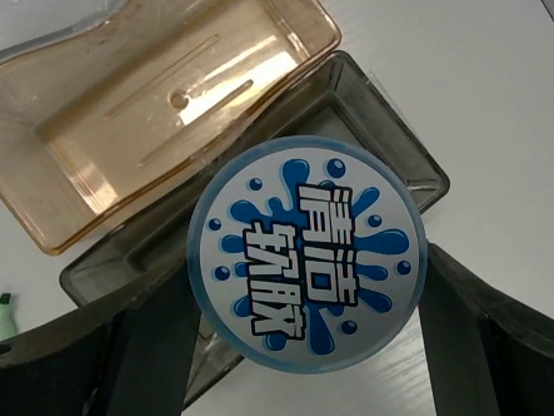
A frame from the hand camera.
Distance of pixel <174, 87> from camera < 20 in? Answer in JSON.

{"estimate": true}

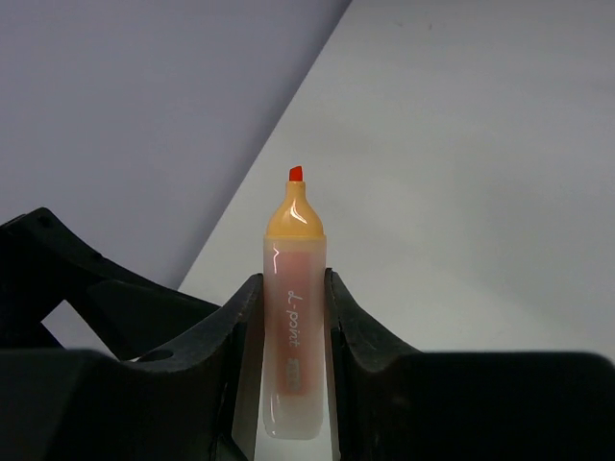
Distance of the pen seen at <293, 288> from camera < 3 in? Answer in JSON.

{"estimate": false}

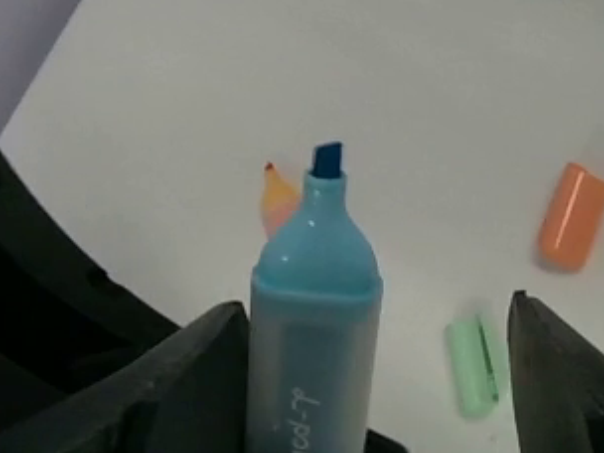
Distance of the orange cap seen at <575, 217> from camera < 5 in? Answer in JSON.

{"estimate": false}

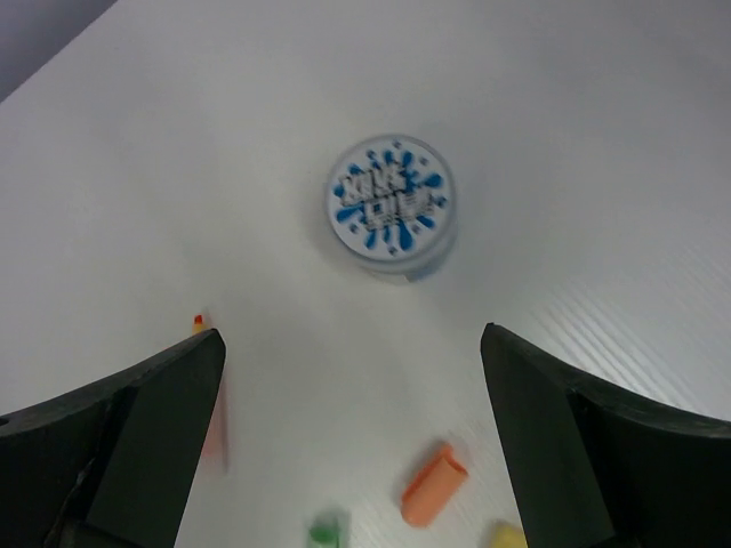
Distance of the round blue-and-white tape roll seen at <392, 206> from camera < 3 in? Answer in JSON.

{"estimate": false}

